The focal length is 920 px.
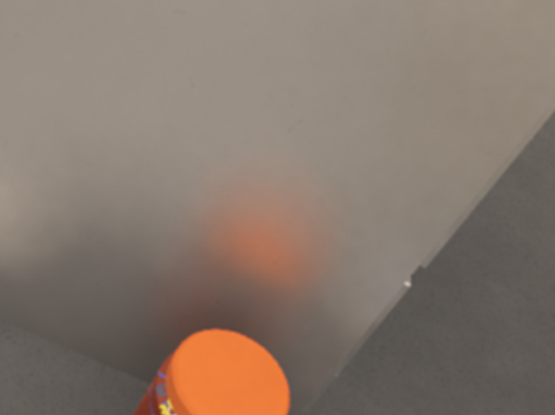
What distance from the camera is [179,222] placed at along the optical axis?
0.519 meters

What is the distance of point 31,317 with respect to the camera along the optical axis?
59.3 cm

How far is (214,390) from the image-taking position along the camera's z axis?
496 mm

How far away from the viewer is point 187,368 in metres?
0.498
